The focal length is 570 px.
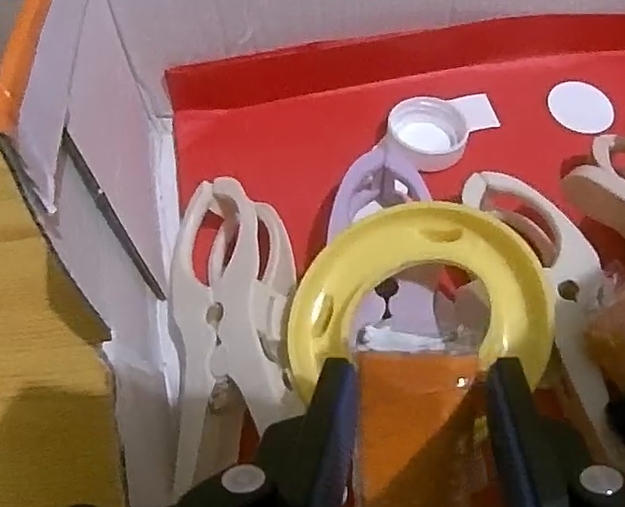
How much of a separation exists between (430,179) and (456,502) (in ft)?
0.433

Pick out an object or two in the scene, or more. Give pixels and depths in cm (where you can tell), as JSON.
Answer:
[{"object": "orange wrapped packet", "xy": [409, 477], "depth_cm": 11.1}, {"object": "purple clip", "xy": [375, 189], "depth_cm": 19.3}, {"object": "yellow ring", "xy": [422, 291]}]

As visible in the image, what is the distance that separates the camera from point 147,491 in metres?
0.129

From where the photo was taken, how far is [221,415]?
0.155 metres

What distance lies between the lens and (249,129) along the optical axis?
0.754 feet

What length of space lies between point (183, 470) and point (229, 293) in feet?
0.172

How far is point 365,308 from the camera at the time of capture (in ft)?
0.534

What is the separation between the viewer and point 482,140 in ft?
0.728

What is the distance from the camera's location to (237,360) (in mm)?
149

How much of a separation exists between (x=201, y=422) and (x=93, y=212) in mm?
64

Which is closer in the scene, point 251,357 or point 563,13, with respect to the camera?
point 251,357

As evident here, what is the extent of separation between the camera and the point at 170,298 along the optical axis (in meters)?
0.196

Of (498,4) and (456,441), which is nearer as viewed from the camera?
(456,441)

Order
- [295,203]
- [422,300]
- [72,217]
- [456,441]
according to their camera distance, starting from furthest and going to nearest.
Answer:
[295,203] → [422,300] → [72,217] → [456,441]

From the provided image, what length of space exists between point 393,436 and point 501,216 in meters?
0.101

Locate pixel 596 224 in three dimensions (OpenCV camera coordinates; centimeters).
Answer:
(10.6, -1.0, 19.2)

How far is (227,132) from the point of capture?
230mm

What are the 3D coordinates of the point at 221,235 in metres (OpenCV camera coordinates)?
(-0.032, -0.006, 0.198)
